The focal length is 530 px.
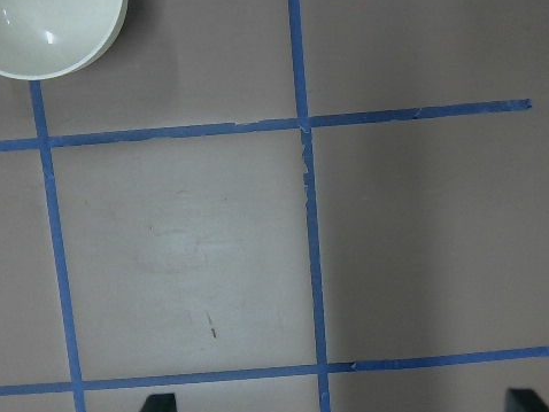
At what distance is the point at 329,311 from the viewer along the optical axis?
0.51 metres

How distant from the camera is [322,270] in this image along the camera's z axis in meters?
0.51

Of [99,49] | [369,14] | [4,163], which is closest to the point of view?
[99,49]

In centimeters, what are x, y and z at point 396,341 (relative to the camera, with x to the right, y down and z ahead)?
(11.9, 13.2, 51.3)

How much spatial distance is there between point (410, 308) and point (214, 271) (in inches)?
7.57

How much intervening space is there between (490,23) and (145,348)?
44.2cm

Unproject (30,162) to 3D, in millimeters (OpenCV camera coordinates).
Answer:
(-226, -40, 504)

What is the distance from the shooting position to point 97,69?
491mm

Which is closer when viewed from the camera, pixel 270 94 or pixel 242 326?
pixel 270 94

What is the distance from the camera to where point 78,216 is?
20.03 inches

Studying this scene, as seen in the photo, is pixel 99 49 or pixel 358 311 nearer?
pixel 99 49

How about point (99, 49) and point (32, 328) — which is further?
point (32, 328)

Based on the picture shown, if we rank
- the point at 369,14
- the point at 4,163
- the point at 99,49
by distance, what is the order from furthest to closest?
the point at 4,163, the point at 369,14, the point at 99,49

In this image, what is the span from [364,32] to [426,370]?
1.071ft

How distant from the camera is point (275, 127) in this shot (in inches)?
19.28

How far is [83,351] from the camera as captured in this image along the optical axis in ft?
1.73

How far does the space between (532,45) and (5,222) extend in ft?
1.68

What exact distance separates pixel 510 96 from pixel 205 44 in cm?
28.0

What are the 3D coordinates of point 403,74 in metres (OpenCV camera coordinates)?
(0.117, -0.119, 0.478)

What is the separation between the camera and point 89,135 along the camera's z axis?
49.9 centimetres

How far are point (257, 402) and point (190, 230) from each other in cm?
18.5

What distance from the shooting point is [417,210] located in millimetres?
495

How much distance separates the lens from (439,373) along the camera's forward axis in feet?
1.69
